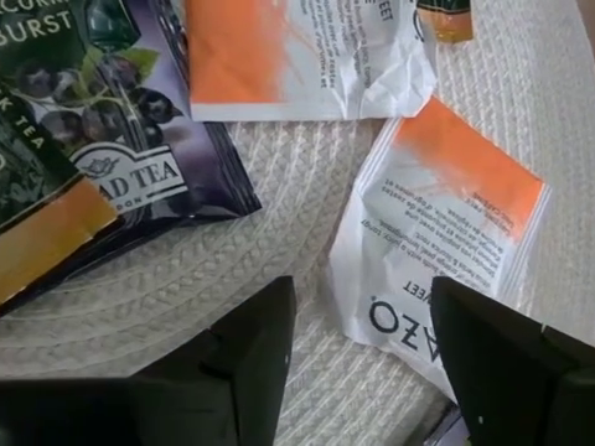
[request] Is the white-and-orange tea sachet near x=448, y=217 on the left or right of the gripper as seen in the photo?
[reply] right
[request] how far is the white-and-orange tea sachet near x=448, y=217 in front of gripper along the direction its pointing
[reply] 0.025 m
